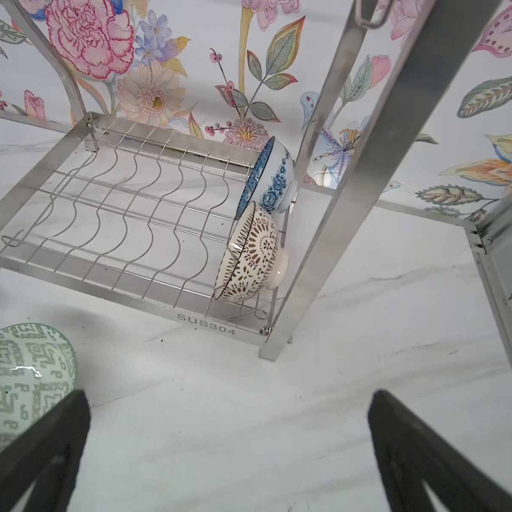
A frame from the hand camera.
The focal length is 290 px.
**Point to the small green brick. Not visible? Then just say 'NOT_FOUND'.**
NOT_FOUND

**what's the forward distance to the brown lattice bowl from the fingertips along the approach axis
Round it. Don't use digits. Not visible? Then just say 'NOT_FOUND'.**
seven inches

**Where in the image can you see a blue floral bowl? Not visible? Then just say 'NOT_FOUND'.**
272,181

